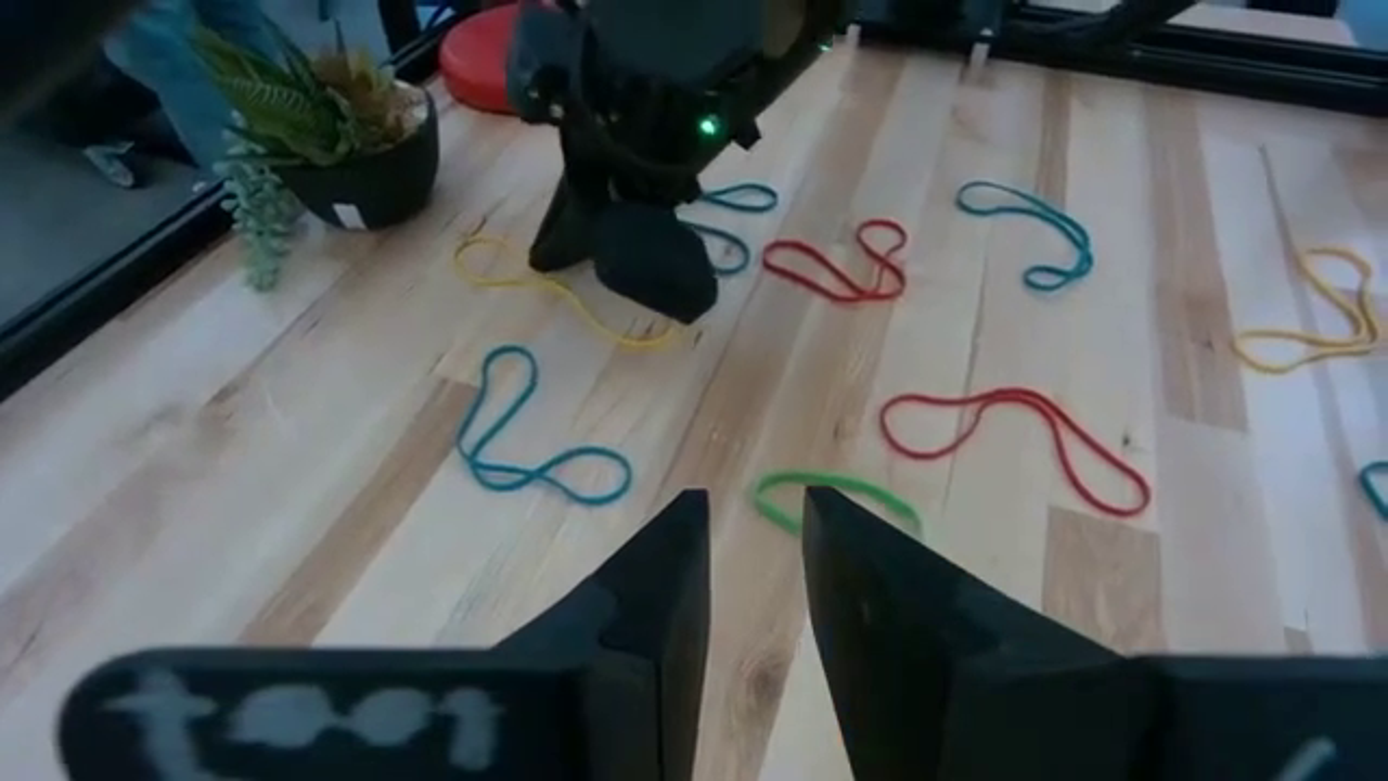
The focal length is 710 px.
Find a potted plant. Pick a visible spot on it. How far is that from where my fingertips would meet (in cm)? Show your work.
Where the fingertips would meet: at (763, 521), depth: about 11.0 cm
Potted plant: at (335, 129), depth: about 37.6 cm
Ahead = object depth - fingertip depth = 37.6 - 11.0 = 26.6 cm
Right of the fingertips: about -20.6 cm
Down from the fingertips: about -16.4 cm
Straight-line distance = sqrt(ahead^2 + right^2 + down^2) = sqrt(26.6^2 + (-20.6)^2 + (-16.4)^2) = 37.4 cm
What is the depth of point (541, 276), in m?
0.411
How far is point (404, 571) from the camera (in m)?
0.289
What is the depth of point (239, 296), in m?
0.400
